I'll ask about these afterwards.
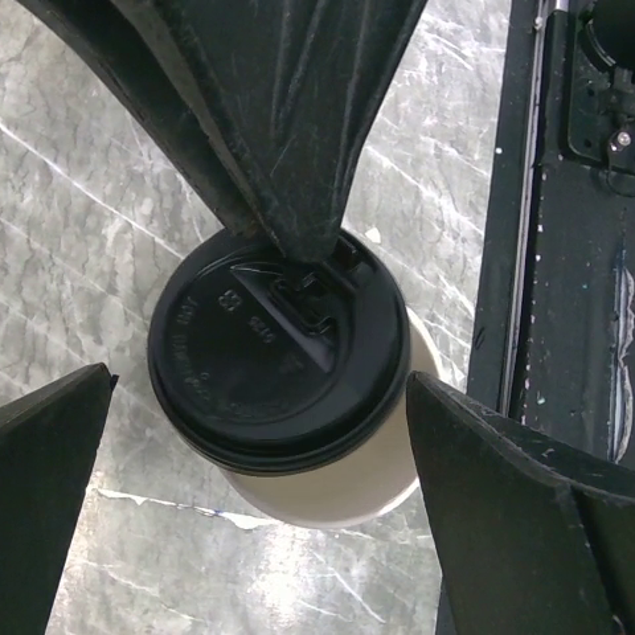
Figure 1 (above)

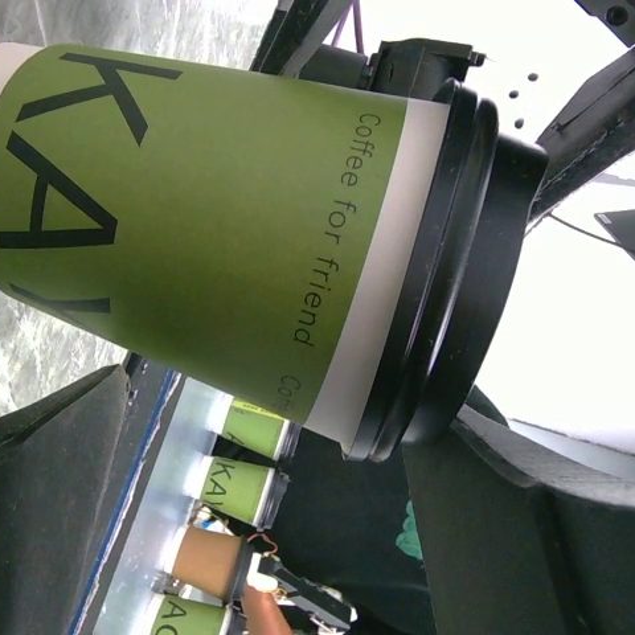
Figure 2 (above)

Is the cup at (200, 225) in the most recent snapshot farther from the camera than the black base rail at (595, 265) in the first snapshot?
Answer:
no
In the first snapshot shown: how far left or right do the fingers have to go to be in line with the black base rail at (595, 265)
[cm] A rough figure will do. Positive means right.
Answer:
22
